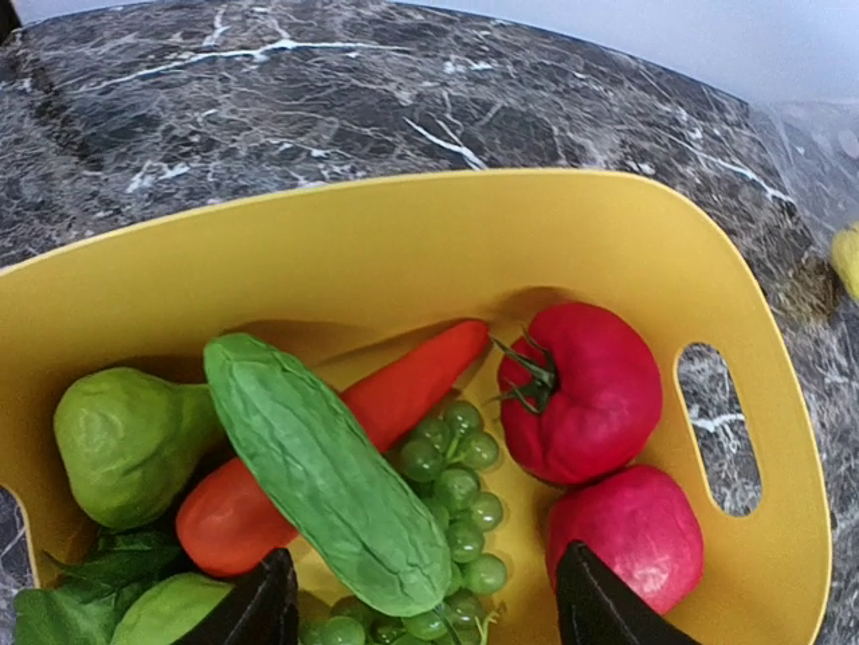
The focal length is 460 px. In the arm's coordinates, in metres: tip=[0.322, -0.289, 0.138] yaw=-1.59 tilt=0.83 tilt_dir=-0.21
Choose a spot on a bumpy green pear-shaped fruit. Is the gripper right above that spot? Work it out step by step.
Bumpy green pear-shaped fruit: pixel (132, 430)
Where the gripper would land: (399, 549)
Offset right in the picture ≈ -0.097 m
Offset up in the picture ≈ 0.034 m
Picture right, in the arm's axes = (cos(yaw), sin(yaw)) = (cos(-1.59), sin(-1.59)) = (-0.019, -1.000)
Picture up, in the arm's axes = (-sin(yaw), cos(yaw)) = (1.000, -0.019)
Move = offset right · picture right + offset up · picture up = -0.097 · (-0.019, -1.000) + 0.034 · (1.000, -0.019) = (0.036, 0.096) m
New position = tip + move = (0.322, -0.289) + (0.036, 0.096) = (0.358, -0.193) m
Distance to move = √(0.036² + 0.096²) = 0.103 m
Lined up (within 0.02 m)? 0.103 ≥ 0.02, so no
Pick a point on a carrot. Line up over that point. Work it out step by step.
Carrot: pixel (231, 524)
Where the gripper would land: (399, 549)
Offset right in the picture ≈ -0.061 m
Offset up in the picture ≈ 0.004 m
Picture right, in the arm's axes = (cos(yaw), sin(yaw)) = (cos(-1.59), sin(-1.59)) = (-0.019, -1.000)
Picture up, in the arm's axes = (-sin(yaw), cos(yaw)) = (1.000, -0.019)
Move = offset right · picture right + offset up · picture up = -0.061 · (-0.019, -1.000) + 0.004 · (1.000, -0.019) = (0.005, 0.061) m
New position = tip + move = (0.322, -0.289) + (0.005, 0.061) = (0.327, -0.228) m
Distance to move = √(0.005² + 0.061²) = 0.061 m
Lined up to begin with (within 0.02 m)? 0.061 ≥ 0.02, so no
